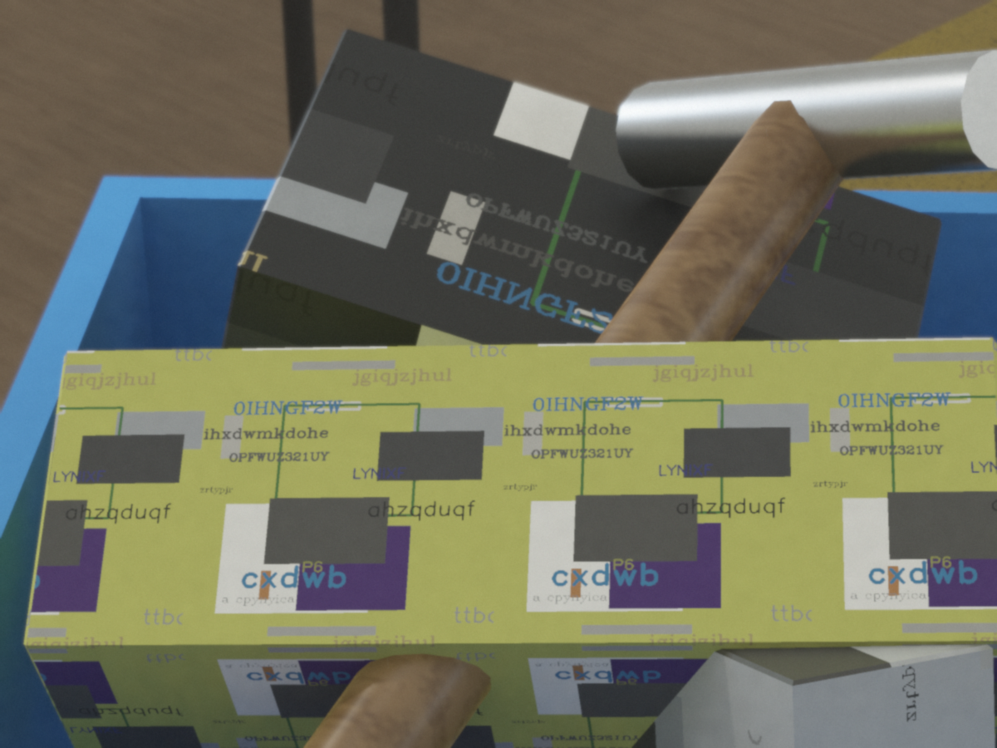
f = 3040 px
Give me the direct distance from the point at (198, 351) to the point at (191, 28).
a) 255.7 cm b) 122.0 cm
a
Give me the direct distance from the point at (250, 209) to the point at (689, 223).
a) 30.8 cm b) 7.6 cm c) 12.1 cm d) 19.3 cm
d
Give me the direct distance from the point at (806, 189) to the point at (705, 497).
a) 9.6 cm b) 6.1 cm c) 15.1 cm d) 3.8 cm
a
